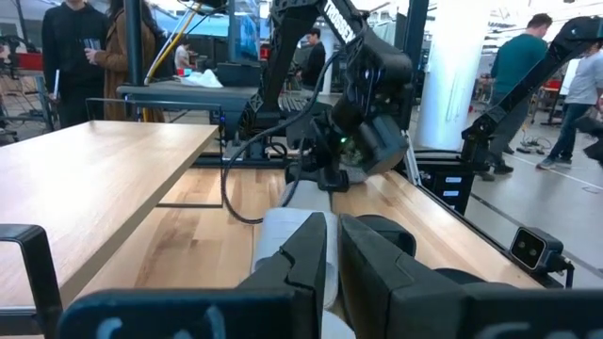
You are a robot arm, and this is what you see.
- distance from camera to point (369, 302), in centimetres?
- About 6.9 centimetres from the camera.
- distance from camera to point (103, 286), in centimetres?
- About 33.4 centimetres from the camera.
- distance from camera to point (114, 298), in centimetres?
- About 3.4 centimetres from the camera.
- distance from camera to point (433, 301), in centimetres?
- About 4.2 centimetres from the camera.
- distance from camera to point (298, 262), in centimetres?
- About 6.8 centimetres from the camera.
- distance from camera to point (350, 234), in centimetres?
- About 8.6 centimetres from the camera.
